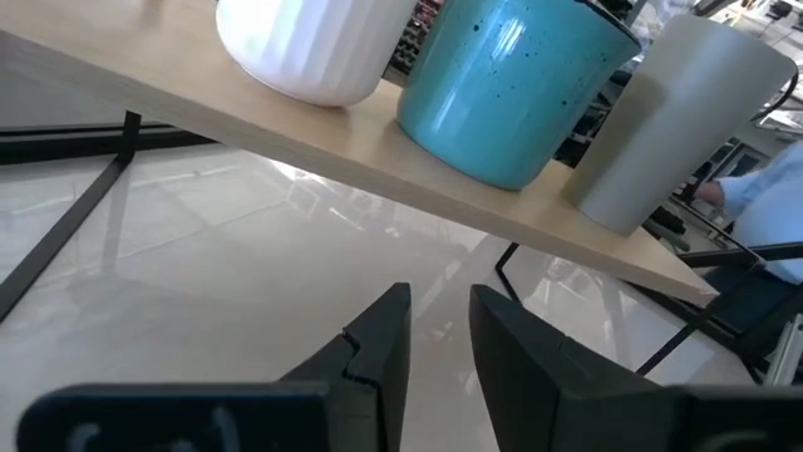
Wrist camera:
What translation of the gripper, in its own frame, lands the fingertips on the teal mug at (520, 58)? 0.047 m to the right, 0.067 m up, 0.122 m forward
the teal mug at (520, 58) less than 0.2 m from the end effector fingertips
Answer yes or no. Yes
